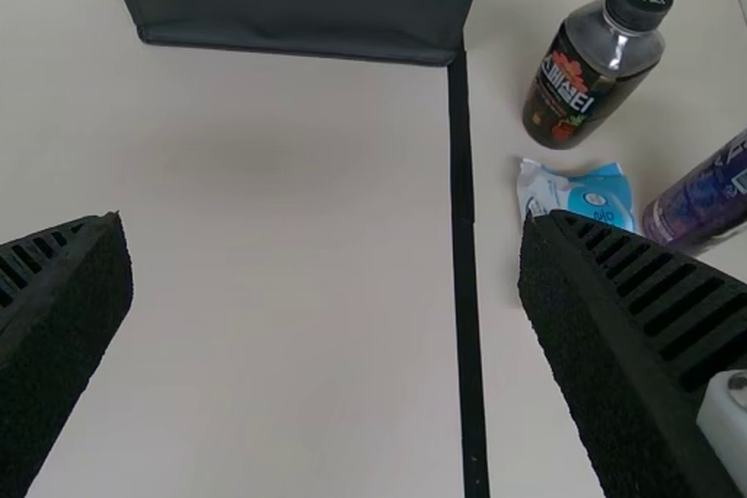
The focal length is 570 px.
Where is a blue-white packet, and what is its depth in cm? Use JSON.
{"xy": [577, 192], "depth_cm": 43.2}
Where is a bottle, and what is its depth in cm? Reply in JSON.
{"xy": [593, 63], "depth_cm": 40.7}
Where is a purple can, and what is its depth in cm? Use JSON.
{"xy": [737, 188], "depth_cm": 38.2}
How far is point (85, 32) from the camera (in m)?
0.519
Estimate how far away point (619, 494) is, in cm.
7.3
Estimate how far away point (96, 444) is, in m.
0.382
